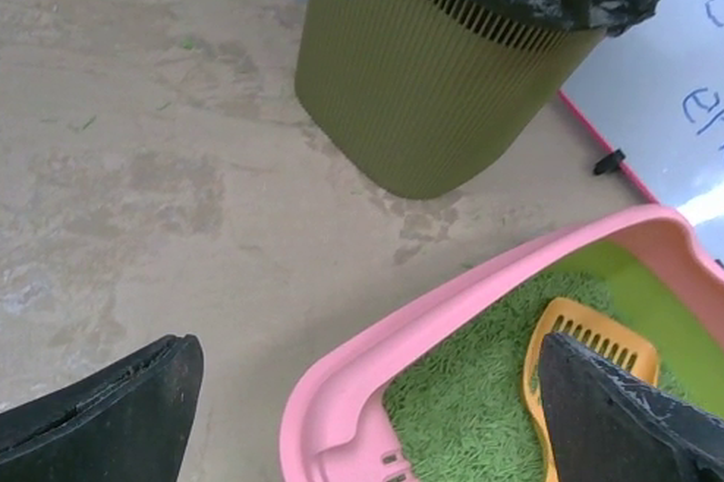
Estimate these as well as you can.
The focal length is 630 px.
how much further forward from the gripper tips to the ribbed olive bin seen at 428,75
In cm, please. 32.0 centimeters.
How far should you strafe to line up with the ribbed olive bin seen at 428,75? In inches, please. 1.1 inches right.
